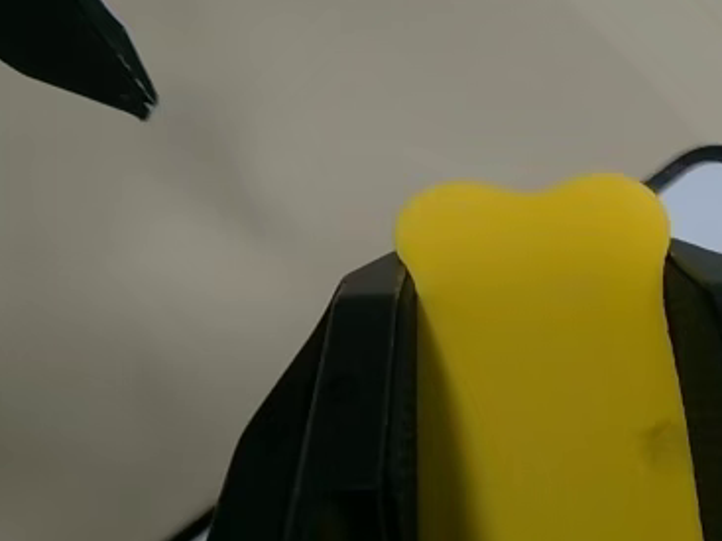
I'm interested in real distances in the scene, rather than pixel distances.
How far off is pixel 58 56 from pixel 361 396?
137mm

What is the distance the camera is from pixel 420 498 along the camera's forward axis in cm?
8.7

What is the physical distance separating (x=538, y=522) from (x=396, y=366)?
0.082 ft

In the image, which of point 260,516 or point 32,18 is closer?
point 260,516

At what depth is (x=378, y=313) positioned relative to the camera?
83mm

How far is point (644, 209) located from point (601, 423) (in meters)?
0.027

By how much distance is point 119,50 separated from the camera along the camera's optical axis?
0.570 ft

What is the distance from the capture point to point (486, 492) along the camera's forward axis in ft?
0.283

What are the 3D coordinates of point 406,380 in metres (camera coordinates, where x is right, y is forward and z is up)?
(0.005, 0.077, -0.011)

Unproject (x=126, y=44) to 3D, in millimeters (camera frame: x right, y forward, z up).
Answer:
(-52, 177, 51)

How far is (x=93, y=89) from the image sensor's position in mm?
178

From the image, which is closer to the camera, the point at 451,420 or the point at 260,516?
the point at 260,516

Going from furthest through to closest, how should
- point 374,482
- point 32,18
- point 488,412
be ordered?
point 32,18 → point 488,412 → point 374,482

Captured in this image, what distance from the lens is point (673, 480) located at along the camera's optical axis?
0.083 meters

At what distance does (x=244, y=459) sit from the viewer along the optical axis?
0.069 meters

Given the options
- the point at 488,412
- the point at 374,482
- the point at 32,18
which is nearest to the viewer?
the point at 374,482

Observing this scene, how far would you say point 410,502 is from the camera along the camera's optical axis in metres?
0.072

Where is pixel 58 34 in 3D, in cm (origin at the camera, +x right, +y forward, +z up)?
(-6.5, 17.2, 5.1)

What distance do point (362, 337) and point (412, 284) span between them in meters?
0.016

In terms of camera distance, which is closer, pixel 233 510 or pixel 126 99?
pixel 233 510

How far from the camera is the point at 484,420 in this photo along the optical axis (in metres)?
0.088
